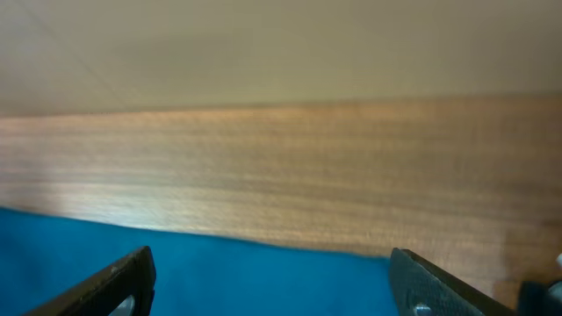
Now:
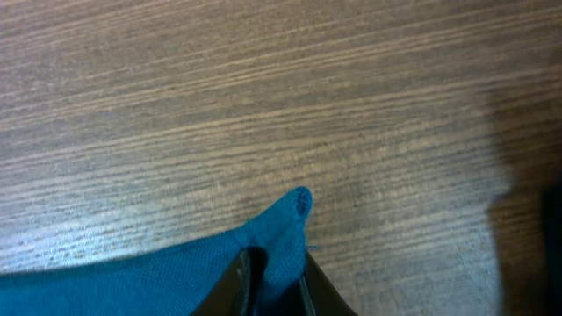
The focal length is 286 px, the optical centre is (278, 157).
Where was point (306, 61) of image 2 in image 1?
[418, 189]
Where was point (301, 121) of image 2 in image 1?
[411, 217]
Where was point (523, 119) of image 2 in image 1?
[522, 248]
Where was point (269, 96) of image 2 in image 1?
[397, 201]
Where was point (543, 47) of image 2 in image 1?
[541, 217]
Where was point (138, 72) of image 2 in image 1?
[335, 171]
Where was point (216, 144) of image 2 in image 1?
[368, 216]
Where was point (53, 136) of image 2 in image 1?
[291, 190]
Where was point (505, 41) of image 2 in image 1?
[521, 208]
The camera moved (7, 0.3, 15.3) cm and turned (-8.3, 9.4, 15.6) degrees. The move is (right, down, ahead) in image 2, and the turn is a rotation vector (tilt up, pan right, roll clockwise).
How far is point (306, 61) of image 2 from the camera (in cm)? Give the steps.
Same point in image 1: (418, 189)
Lens distortion: small
Without the rotation = (418, 189) rotated by (8.3, -9.4, -15.6) degrees = (362, 117)
Disparity in x = 362 − 306 = 56 px
Pixels from centre = 362 − 278 = 84 px
Depth = (focal length × move right − pixels from centre × move ahead) / disparity = (286 × 7 − 84 × 15.3) / 56 = (2002 − 1285.2) / 56 = 716.8 / 56 = 12.8 cm
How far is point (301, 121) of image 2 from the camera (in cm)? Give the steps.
Same point in image 1: (411, 217)
Lens distortion: small
Without the rotation = (411, 217) rotated by (8.3, -9.4, -15.6) degrees = (362, 144)
Disparity in x = 362 − 301 = 61 px
Pixels from centre = 362 − 278 = 84 px
Depth = (focal length × move right − pixels from centre × move ahead) / disparity = (286 × 7 − 84 × 15.3) / 61 = (2002 − 1285.2) / 61 = 716.8 / 61 = 11.8 cm
